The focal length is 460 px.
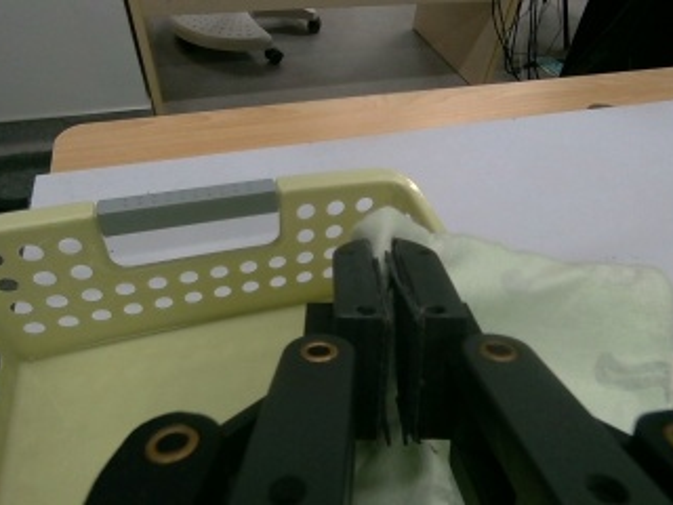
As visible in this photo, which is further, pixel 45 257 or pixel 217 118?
pixel 217 118

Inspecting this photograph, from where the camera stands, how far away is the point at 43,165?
3.927 ft

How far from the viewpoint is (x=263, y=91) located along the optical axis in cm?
153.9

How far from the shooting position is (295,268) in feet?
0.81

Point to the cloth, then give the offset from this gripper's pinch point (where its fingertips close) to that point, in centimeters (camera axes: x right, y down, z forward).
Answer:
(562, 316), offset (3.9, 0.6, -1.7)

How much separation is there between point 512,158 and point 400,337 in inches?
13.49

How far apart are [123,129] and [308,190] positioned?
10.47 inches

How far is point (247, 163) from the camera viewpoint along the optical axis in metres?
0.35

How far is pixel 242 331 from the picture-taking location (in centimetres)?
25.1

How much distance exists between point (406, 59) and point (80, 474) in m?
1.83

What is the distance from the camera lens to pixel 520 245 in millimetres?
319

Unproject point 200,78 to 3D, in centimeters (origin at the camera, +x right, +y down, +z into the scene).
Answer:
(-46.5, -59.5, 156.0)

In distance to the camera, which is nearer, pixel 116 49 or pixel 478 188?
pixel 478 188

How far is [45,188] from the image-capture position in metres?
0.31

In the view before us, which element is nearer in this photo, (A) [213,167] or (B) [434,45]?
(A) [213,167]

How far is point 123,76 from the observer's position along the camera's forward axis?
123.1 cm

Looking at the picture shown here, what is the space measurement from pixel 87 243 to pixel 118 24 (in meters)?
1.18

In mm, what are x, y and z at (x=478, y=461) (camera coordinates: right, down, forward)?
(22, 32, 69)
